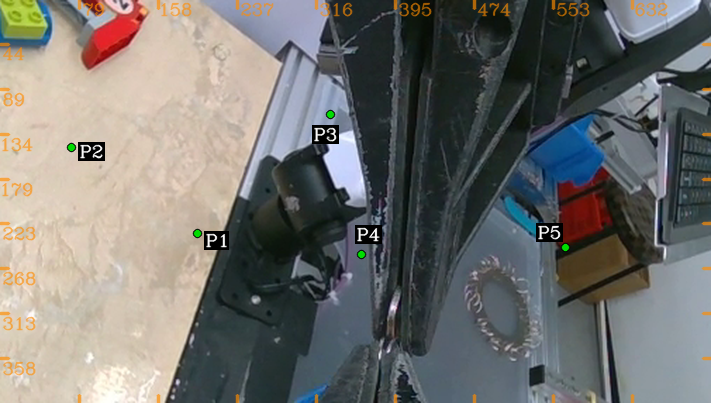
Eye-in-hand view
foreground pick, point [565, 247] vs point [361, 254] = point [361, 254]
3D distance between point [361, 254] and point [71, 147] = 33.8 centimetres
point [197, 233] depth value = 62.7 centimetres
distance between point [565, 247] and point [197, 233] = 183.7 centimetres
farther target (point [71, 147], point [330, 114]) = point [330, 114]
